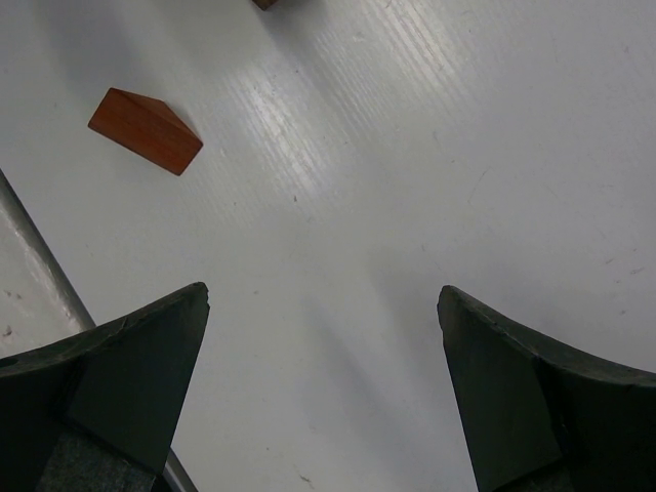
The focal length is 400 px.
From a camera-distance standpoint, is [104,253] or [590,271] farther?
[104,253]

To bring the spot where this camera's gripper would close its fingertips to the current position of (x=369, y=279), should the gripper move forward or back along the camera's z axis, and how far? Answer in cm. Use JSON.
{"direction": "forward", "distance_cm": 9.2}

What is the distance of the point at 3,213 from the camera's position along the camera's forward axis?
31.0cm

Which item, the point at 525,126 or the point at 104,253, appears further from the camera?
the point at 104,253

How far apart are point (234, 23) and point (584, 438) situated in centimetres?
26.2

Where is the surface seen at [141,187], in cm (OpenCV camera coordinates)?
(-13.4, -3.9, 27.6)

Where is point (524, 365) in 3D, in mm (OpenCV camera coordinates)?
(38, 25, 81)

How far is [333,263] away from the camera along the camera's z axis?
0.246 meters

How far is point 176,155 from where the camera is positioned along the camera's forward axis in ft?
0.844

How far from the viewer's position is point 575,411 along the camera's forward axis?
6.3 cm

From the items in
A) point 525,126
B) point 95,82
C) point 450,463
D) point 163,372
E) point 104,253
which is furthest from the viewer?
point 104,253

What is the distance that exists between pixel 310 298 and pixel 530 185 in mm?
142

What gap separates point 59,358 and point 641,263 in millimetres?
242

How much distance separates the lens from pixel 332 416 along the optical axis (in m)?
0.262

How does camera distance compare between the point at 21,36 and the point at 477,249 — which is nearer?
the point at 477,249

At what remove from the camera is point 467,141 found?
21.5 cm

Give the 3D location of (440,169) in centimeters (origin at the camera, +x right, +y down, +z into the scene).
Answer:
(5.7, -4.1, 22.1)

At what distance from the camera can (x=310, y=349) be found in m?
0.259

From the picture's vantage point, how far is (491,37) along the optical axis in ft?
0.670

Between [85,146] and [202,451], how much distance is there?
23.8cm

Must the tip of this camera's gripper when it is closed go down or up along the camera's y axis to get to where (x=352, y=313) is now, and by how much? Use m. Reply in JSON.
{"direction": "down", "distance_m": 0.024}

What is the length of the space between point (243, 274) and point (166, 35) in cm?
16.0

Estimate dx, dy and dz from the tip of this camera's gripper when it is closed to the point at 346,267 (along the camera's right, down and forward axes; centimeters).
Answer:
(1.2, -0.5, 9.5)

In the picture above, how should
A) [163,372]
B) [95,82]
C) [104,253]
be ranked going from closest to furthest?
[163,372], [95,82], [104,253]

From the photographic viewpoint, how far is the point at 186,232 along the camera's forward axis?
27.2 centimetres

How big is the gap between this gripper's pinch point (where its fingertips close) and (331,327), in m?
0.109

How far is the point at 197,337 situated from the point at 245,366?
0.145 m
